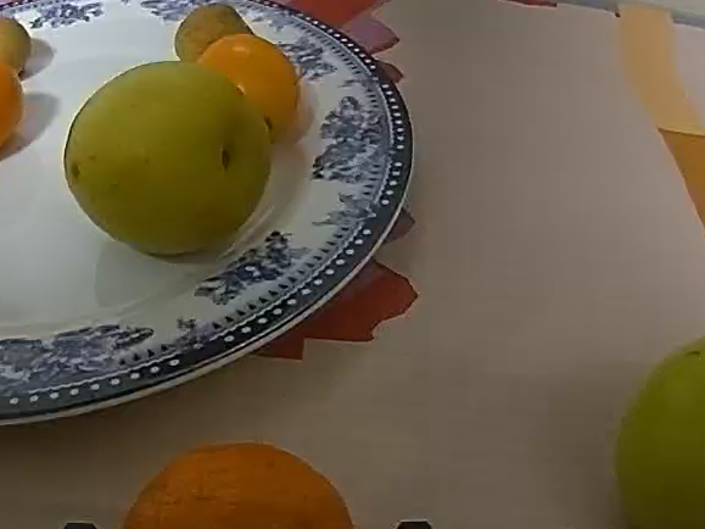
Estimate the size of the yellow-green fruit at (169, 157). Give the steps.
Real size ~ 4.7 cm
Opposite edges: (101, 227), (237, 90)
Size in pixels = sqrt((237 - 101)**2 + (227 - 90)**2) = 193 px
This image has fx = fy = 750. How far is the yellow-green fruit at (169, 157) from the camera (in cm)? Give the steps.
Depth = focal length * real size / size in pixels = 750 * 4.7 / 193 = 18.3 cm
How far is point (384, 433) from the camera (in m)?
0.161
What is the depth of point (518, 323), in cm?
18.0
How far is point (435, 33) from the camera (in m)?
0.268
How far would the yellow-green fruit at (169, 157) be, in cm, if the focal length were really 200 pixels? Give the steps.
Depth = focal length * real size / size in pixels = 200 * 4.7 / 193 = 4.9 cm
